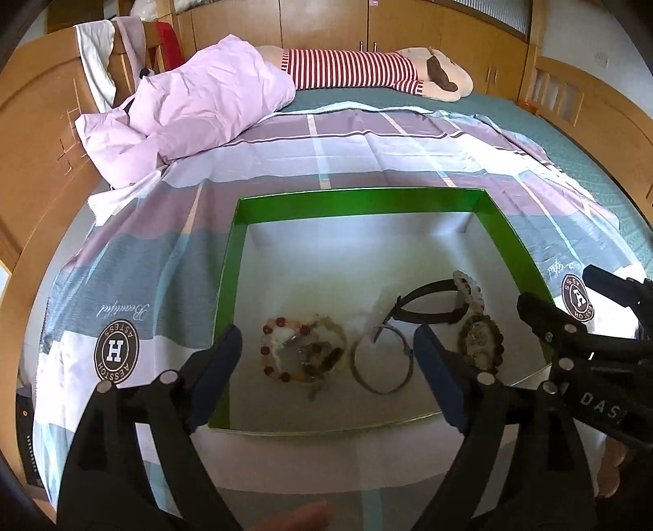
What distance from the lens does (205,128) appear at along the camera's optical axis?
1.376ft

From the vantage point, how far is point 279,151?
442 mm

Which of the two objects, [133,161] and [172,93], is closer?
[133,161]

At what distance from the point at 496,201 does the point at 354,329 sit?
0.327m

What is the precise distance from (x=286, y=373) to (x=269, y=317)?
6.9cm

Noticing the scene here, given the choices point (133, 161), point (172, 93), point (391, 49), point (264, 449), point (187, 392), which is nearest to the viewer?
point (187, 392)

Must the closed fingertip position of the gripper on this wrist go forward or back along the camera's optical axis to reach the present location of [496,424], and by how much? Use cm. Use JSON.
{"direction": "back", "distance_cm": 8.3}

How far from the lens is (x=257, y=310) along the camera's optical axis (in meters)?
0.234

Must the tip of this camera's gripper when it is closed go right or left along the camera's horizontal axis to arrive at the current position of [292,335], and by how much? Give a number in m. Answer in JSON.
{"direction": "left", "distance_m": 0.025}

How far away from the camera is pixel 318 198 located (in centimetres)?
24.1

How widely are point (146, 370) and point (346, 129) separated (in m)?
0.551

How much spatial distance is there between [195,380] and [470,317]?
24.6cm

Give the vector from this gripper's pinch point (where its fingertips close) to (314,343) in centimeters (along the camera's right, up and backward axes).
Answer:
(-0.9, -3.1, -5.9)

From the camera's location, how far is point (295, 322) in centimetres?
18.5

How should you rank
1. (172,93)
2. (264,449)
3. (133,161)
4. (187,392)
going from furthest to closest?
(172,93), (133,161), (264,449), (187,392)

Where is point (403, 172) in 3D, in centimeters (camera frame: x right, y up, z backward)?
(12.9, 14.5, -38.8)

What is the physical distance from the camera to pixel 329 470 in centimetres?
14.4

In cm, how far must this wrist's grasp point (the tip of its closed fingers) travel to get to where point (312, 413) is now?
10.1

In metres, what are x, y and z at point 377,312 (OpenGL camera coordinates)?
(0.048, -0.051, -0.234)

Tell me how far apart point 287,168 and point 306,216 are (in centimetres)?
18.5

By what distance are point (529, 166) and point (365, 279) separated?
56.3 cm

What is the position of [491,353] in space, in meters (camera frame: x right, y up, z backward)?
(0.161, -0.092, -0.195)

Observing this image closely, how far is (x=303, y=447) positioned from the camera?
15.7 centimetres

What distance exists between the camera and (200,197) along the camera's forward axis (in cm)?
35.0

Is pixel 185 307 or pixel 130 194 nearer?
pixel 185 307

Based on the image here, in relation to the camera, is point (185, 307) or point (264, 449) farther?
point (185, 307)

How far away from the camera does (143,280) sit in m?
0.256
